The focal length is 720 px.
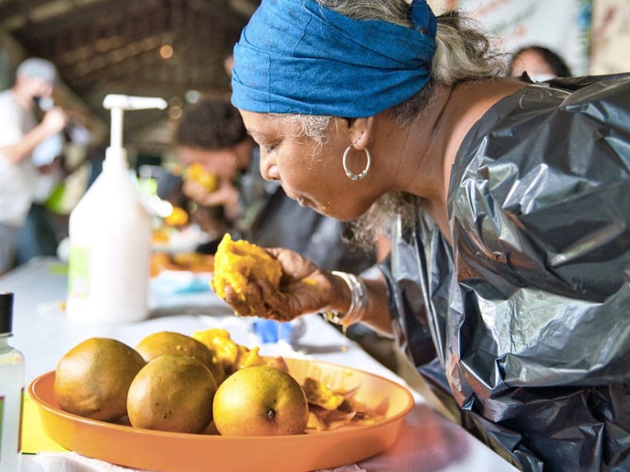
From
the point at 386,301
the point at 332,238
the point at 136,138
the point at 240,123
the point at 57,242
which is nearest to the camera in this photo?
the point at 386,301

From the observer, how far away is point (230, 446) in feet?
2.42

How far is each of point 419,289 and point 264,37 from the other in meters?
0.54

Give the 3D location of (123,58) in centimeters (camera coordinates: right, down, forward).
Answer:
(-371, -343, 1401)

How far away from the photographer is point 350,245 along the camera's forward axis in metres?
2.27

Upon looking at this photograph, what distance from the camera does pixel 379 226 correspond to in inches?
56.6

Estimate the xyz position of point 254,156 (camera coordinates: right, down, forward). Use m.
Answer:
(-0.24, -0.31, 2.86)

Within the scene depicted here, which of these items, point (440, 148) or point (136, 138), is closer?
point (440, 148)

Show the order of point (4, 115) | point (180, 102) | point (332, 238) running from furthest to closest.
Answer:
point (180, 102) > point (4, 115) > point (332, 238)

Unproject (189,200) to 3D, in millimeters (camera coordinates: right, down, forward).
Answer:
(-643, -181, 3735)

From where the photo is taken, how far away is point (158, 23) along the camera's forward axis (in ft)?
40.0

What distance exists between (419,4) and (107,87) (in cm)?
1471

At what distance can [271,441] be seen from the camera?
743mm

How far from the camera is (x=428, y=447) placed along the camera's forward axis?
2.96 ft

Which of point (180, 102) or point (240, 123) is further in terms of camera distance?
point (180, 102)

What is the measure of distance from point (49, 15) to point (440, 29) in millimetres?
10080

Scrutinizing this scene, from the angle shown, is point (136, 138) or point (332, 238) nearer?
point (332, 238)

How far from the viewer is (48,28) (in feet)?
33.5

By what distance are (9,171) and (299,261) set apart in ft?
11.2

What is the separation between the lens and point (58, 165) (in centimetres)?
491

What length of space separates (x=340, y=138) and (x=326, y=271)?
0.35 meters

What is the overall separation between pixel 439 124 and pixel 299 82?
0.75 feet

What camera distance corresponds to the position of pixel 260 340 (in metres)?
1.49
